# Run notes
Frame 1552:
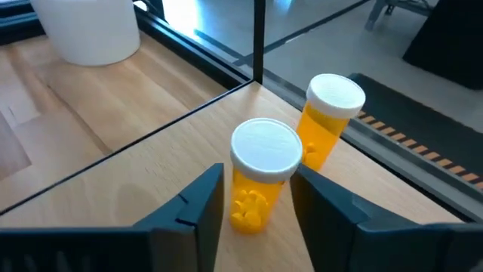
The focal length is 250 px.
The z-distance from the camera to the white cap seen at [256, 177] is 0.084 m.
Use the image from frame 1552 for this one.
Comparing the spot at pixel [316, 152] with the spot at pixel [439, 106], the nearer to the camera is the spot at pixel [316, 152].
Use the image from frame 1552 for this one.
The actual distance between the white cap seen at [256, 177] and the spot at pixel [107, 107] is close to 0.224 m.
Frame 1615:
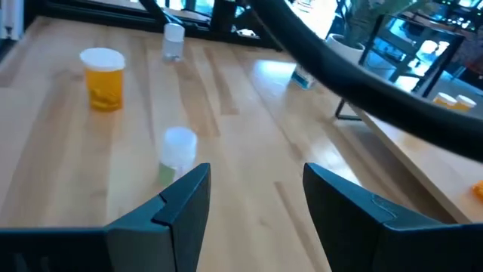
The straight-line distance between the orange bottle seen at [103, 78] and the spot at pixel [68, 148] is 0.090 m.
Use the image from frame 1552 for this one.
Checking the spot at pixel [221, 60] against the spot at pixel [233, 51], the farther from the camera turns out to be the spot at pixel [233, 51].
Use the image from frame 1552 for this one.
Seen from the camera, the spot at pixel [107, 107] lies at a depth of 0.250 m.
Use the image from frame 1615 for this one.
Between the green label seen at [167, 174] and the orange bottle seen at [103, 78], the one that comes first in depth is the green label.
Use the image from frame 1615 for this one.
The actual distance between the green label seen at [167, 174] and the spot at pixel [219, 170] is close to 0.071 m.
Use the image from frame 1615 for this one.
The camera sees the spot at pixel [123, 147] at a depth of 0.282 m.
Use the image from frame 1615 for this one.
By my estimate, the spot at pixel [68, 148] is 0.260 m from the camera.
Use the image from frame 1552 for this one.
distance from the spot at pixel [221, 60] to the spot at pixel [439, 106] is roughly 1.864 m
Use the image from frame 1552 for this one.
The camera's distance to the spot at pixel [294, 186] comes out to 0.102 m.
